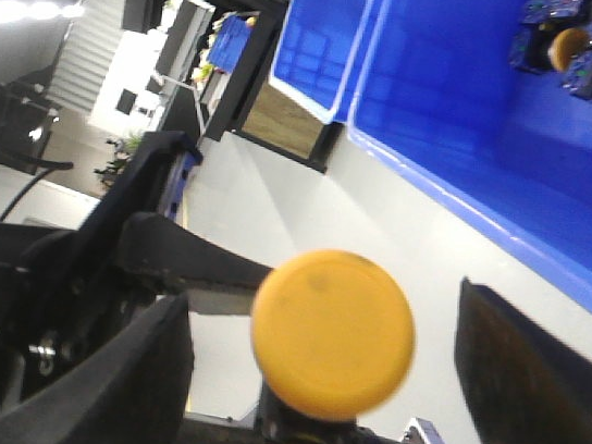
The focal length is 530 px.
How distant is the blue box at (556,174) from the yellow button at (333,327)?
40.5 cm
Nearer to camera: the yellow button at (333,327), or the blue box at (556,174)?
The yellow button
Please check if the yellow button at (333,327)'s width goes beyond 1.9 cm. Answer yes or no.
Yes
